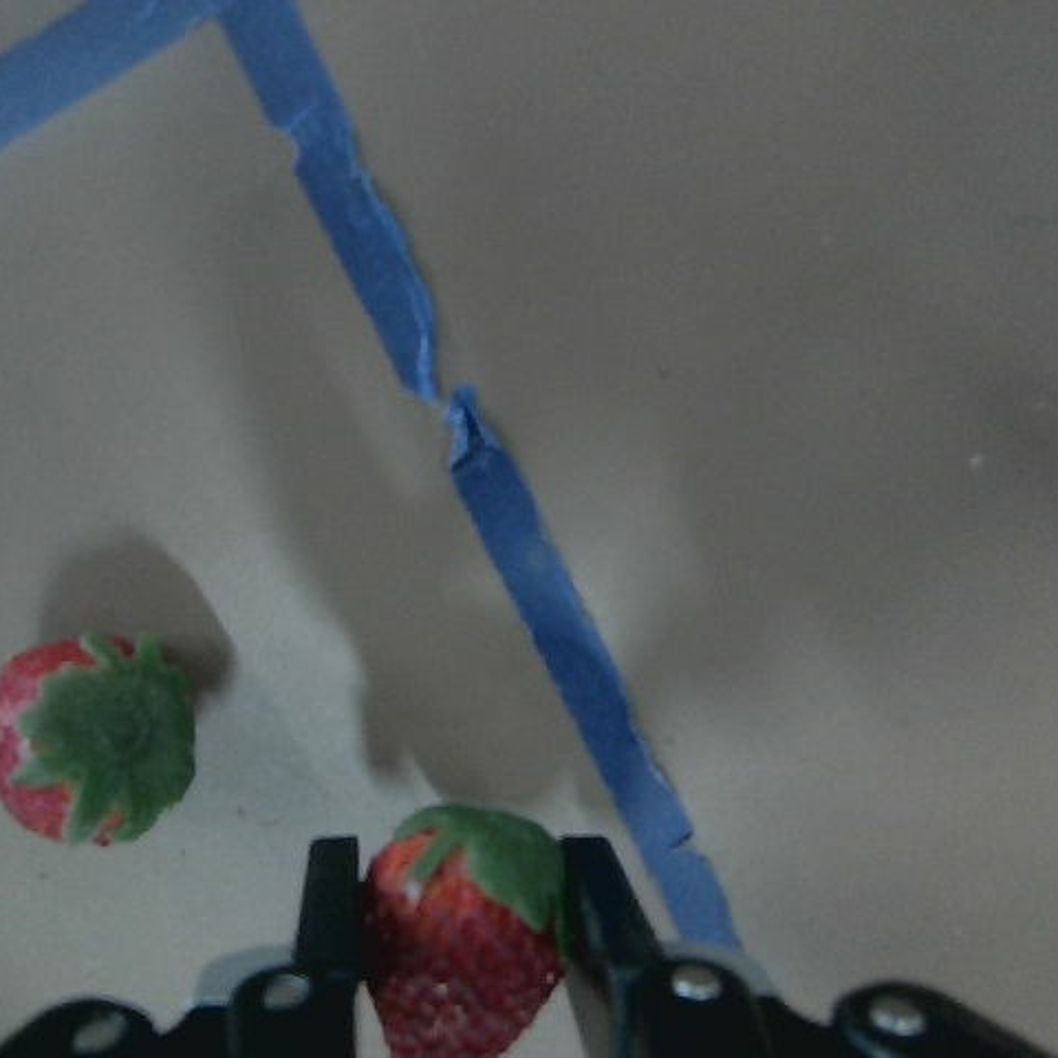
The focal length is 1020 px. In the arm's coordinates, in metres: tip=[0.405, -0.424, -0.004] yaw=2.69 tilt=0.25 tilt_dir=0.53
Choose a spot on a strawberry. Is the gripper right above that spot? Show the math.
Strawberry: pixel (82, 717)
Going straight down, the gripper lands at: (459, 901)
Error right in the picture ≈ -0.055 m
Error up in the picture ≈ 0.035 m
Picture right, in the arm's axes = (cos(yaw), sin(yaw)) = (cos(2.69), sin(2.69)) = (-0.900, 0.436)
Picture up, in the arm's axes = (-sin(yaw), cos(yaw)) = (-0.436, -0.900)
Move = error right × picture right + error up × picture up = -0.055 × (-0.900, 0.436) + 0.035 × (-0.436, -0.900) = (0.034, -0.055) m
Goal = tip + move = (0.405, -0.424) + (0.034, -0.055) = (0.439, -0.479) m
Distance to move = √(0.034² + (-0.055)²) = 0.065 m
Lined up (within 0.02 m)? 0.065 ≥ 0.02, so no
